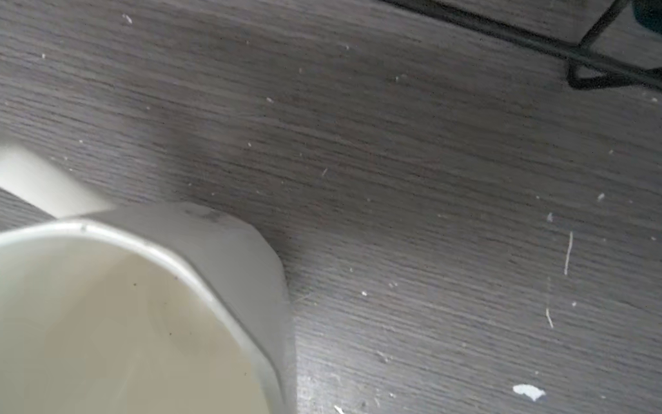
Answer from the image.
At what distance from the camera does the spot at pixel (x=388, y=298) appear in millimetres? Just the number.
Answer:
187
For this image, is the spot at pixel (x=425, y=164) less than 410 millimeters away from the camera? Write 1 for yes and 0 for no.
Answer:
1
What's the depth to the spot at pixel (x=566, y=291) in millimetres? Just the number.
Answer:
190
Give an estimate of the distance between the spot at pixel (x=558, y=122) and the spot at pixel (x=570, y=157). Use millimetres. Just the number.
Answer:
14
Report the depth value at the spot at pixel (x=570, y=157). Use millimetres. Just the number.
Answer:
185
